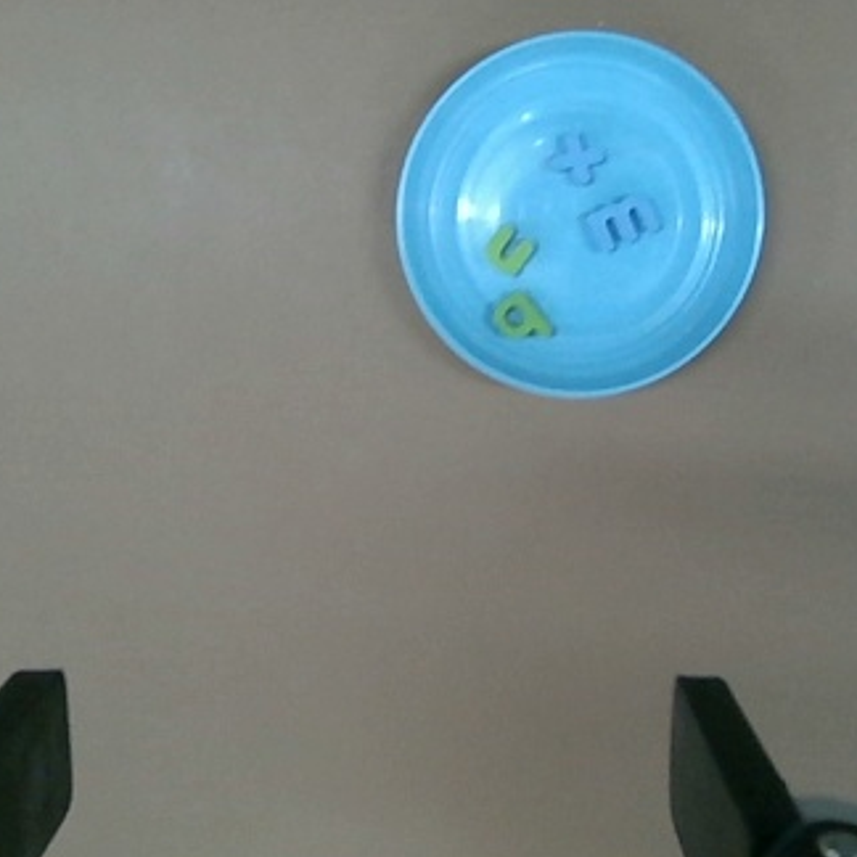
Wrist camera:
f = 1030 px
Q: Relative to the gripper's current aim, how far over and up or down is the blue plate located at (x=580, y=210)?
A: 3.6 inches to the right; 4.0 inches up
Q: Along the tool's pointing axis, how far past the tip is the blue plate?
A: 16.7 inches
